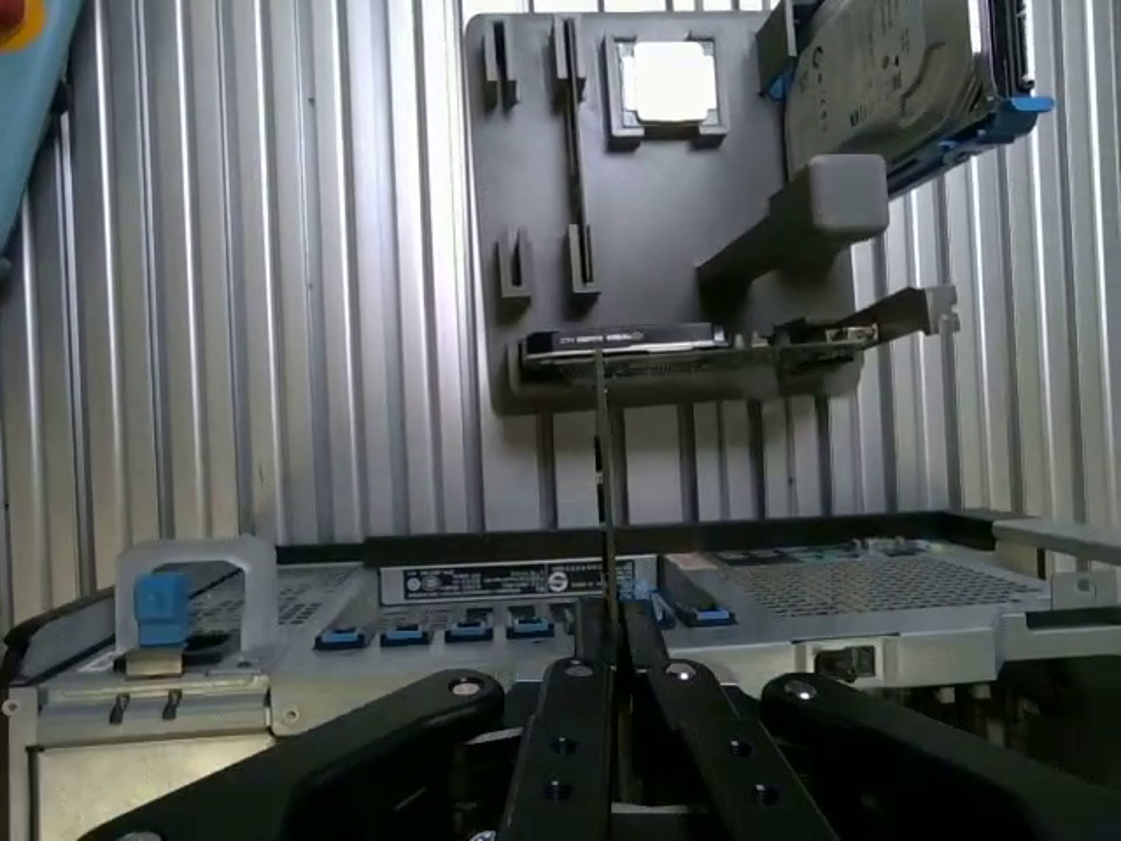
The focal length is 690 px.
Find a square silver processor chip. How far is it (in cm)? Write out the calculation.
Pixel: (668, 74)
Opposite edges: (622, 83), (715, 83)
Span in the image = 715 − 622 = 93 px
Actual span ≈ 5.0 cm
Distance from the camera = focal length × actual span ÷ span in the image = 690 × 5.0 ÷ 93 = 37.1 cm
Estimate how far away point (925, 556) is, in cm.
33.4
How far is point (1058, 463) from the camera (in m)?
0.414
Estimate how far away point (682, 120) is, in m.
0.363
